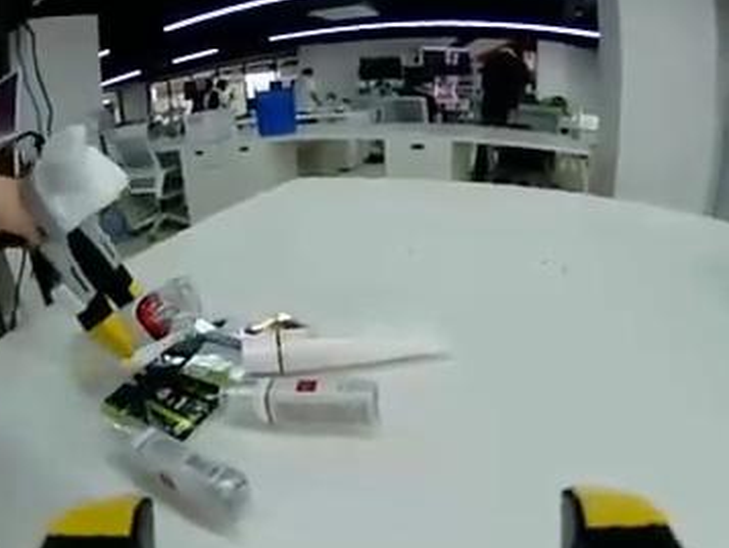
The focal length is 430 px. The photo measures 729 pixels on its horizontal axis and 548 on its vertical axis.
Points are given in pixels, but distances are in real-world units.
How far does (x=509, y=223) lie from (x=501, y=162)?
2283 mm

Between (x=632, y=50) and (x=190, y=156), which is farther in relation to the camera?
(x=190, y=156)

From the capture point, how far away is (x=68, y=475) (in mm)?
248

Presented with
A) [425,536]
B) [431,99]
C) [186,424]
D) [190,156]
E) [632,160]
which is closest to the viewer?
[425,536]

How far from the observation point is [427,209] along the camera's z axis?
86.7 centimetres

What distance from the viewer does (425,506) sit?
0.238m

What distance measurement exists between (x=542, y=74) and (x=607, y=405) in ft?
19.588

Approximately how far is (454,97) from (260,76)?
2693 mm

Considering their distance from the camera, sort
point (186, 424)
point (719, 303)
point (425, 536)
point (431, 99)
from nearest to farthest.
point (425, 536) → point (186, 424) → point (719, 303) → point (431, 99)

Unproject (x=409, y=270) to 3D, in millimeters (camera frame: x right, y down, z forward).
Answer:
(60, -4, 576)

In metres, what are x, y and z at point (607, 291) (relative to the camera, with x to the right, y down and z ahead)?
(0.319, 0.017, 0.500)

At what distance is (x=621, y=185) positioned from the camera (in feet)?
7.501

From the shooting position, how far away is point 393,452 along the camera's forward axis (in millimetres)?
282

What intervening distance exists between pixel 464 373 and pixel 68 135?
1.251 feet

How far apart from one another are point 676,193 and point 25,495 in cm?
307.6

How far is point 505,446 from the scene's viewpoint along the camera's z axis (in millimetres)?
280

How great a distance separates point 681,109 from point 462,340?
2.631 metres

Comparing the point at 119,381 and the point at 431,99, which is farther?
the point at 431,99

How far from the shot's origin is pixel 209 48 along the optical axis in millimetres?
5122

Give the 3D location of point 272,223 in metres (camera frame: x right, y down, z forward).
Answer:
(-0.178, -0.099, 0.818)

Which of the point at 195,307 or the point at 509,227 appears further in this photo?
the point at 509,227

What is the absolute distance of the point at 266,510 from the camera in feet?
0.776

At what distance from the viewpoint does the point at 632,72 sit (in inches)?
77.87
